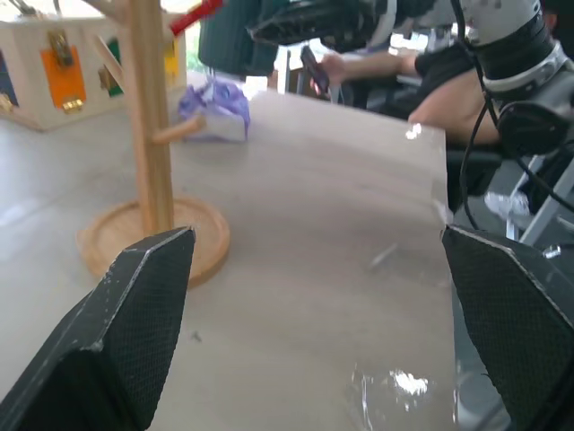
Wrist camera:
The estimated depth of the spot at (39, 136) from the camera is 43.1cm.
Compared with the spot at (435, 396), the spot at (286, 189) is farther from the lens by 19.8cm.
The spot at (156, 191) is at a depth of 27.1cm.
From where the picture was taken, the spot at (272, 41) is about 27.5cm away.
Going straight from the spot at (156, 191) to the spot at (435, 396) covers 24.0cm.
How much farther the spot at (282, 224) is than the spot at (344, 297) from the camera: 7.3cm.
